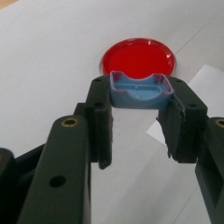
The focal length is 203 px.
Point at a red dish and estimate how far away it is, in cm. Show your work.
Pixel: (137, 56)
Opposite edges: (102, 58), (175, 58)
Apparent size = 175 - 102 = 73 px
Real size ≈ 7.6 cm
Distance = focal length · real size / apparent size = 203 · 7.6 / 73 = 21.1 cm
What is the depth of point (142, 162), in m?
0.162
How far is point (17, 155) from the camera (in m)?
0.174
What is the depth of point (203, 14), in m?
0.277
